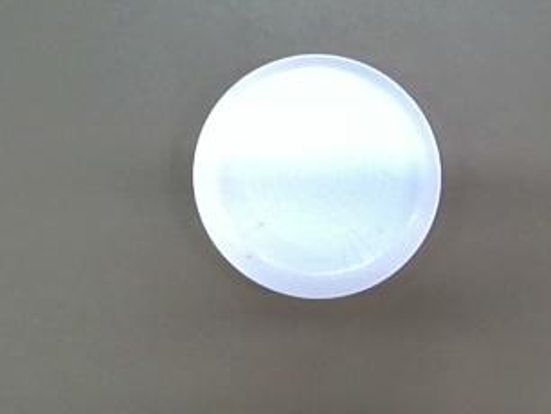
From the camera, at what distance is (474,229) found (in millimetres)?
534

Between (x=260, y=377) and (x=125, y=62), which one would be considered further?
(x=260, y=377)

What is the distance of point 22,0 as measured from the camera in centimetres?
53.5

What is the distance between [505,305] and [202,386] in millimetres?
258

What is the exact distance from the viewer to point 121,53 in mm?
535

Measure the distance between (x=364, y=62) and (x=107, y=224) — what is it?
0.773ft

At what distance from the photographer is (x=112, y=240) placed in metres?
0.57

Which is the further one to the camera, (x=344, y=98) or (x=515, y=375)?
(x=515, y=375)

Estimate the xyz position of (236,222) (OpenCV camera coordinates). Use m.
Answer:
(-0.028, 0.012, 0.546)

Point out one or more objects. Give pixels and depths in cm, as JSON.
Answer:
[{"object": "pink plate", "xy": [319, 179], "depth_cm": 53.4}]

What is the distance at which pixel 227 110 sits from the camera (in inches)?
20.64

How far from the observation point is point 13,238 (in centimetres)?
57.4

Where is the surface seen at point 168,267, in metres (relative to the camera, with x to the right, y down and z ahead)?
(-0.083, 0.048, 0.566)

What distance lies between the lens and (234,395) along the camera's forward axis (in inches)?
23.02

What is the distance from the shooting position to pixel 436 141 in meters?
0.52

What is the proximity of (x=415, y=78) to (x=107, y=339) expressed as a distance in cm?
32.3

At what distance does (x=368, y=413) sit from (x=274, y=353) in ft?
0.31
